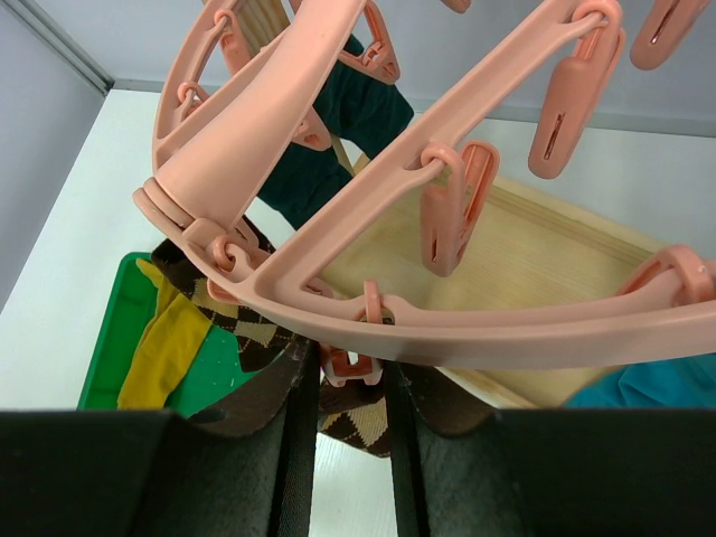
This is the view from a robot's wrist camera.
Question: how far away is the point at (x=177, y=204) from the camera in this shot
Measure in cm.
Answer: 14.6

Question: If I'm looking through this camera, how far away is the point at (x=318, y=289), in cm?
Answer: 12.4

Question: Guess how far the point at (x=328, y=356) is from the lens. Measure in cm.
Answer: 13.1

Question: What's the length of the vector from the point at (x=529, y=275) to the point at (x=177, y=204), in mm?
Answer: 471

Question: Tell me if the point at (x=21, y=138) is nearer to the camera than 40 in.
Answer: yes

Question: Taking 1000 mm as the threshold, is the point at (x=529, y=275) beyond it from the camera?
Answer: no

